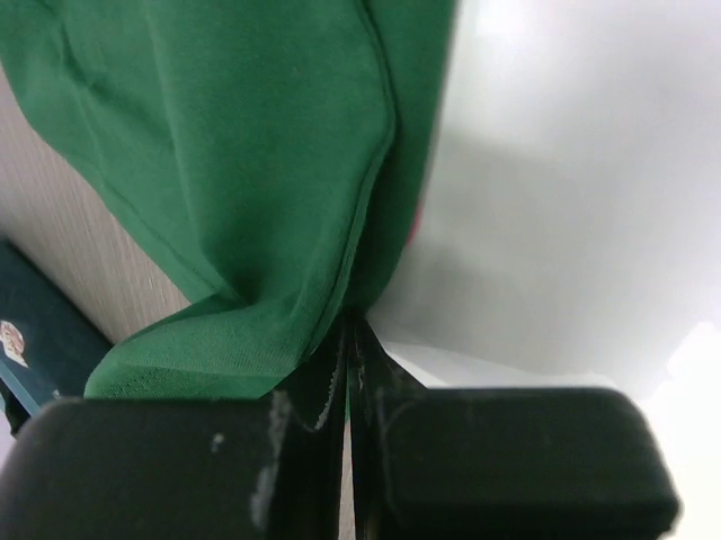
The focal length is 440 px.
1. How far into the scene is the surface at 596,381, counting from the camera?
11.0 cm
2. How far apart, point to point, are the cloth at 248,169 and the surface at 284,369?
5.8 cm
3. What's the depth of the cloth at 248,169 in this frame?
12.6 cm
